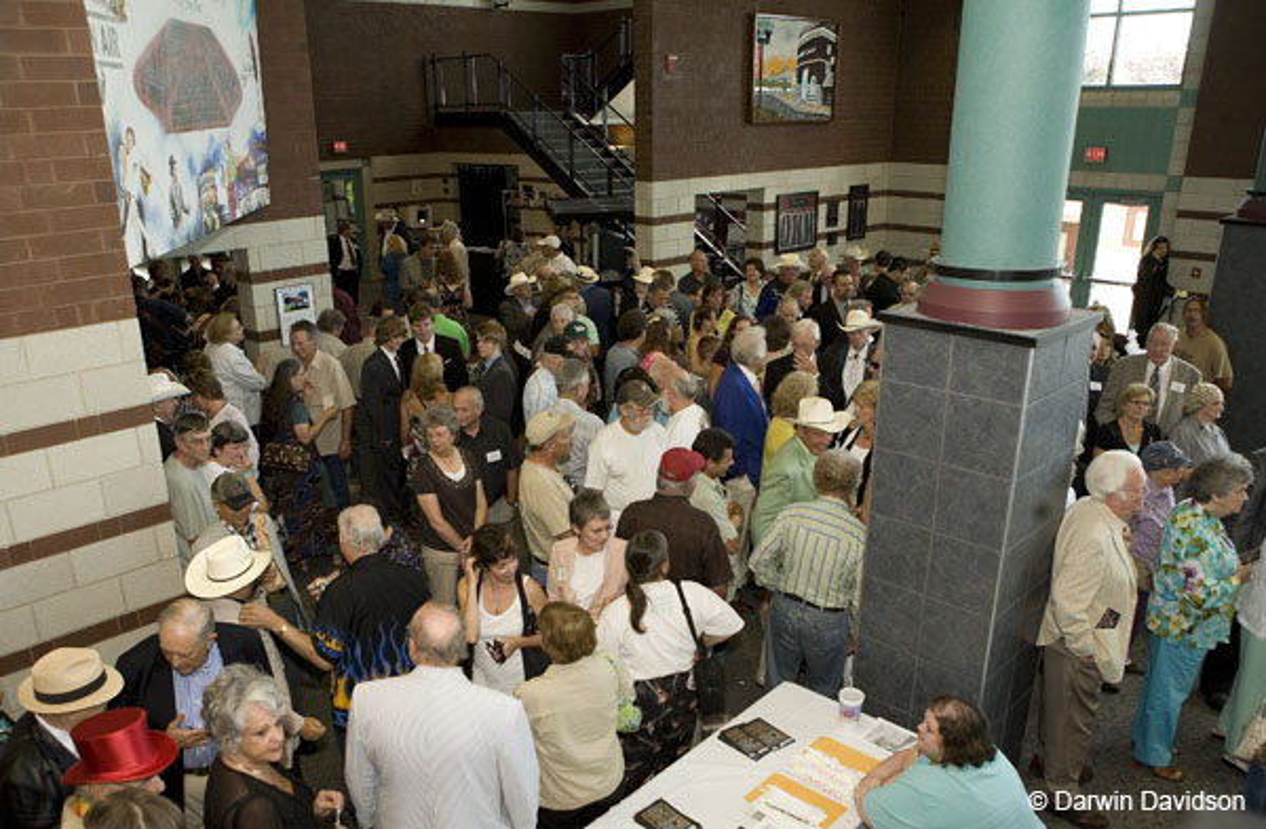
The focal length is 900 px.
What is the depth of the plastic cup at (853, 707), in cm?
408.2
